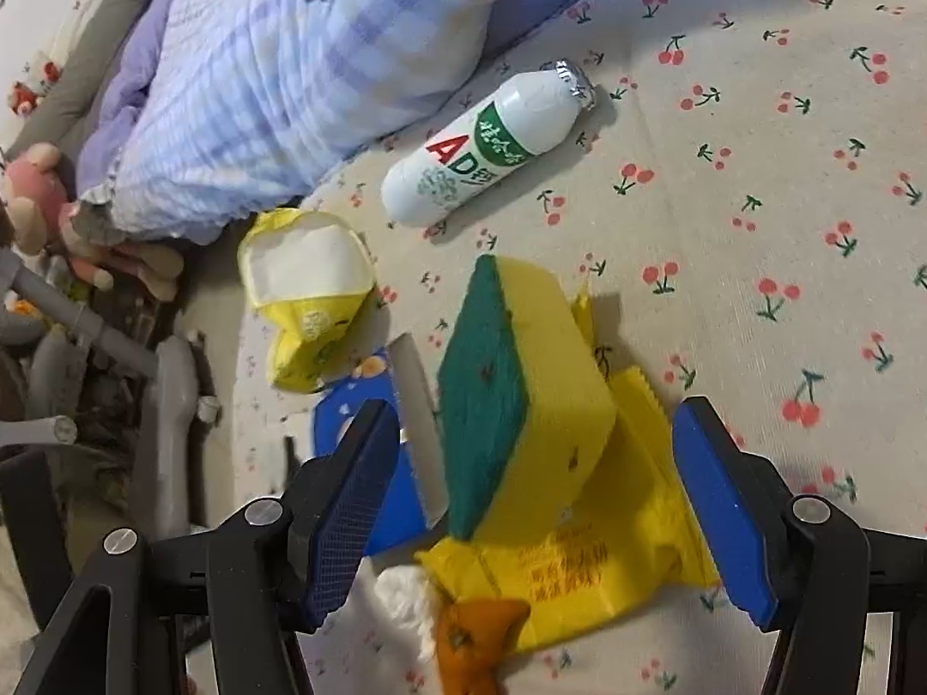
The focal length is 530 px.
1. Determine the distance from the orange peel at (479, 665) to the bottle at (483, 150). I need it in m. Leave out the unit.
0.211
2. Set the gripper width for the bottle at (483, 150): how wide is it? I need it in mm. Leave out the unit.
35
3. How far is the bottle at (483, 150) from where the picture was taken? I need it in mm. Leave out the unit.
229
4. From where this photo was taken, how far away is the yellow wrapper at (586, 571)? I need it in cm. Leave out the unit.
15.6
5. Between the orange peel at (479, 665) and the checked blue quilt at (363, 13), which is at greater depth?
checked blue quilt
